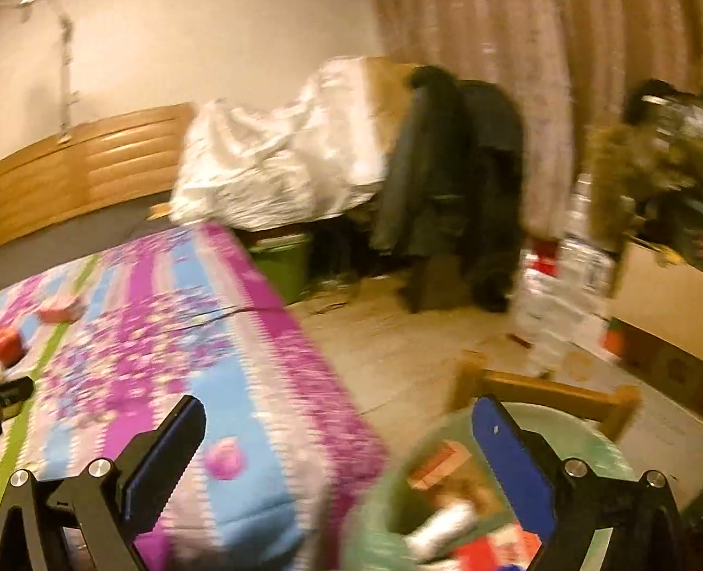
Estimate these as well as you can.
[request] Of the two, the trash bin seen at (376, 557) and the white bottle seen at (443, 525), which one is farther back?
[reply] the white bottle
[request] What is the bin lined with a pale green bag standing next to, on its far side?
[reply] It is next to a wooden chair.
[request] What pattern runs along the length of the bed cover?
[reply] Colourful stripes with floral prints
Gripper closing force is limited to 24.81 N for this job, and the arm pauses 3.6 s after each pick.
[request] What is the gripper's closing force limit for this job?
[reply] The closing force limit is 24.81 N.
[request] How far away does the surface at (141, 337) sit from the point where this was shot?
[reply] roughly 17.1 in
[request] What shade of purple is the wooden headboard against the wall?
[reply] It isn't purple; it's light brown.
